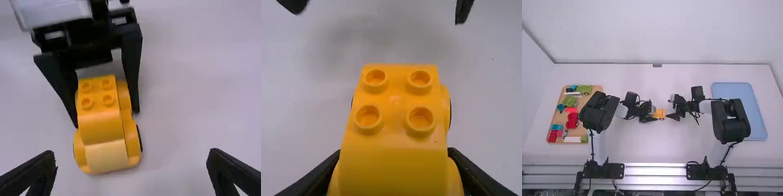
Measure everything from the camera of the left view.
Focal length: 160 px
1. Does a 10 centimetres opening suffice to grasp the yellow taxi at [101, 127] across its width? Return a boolean.
True
2. What distance is the yellow taxi at [101, 127] from the camera at?
12 centimetres.
3. What is the real-world size of the yellow taxi at [101, 127] at its longest?
8 centimetres.
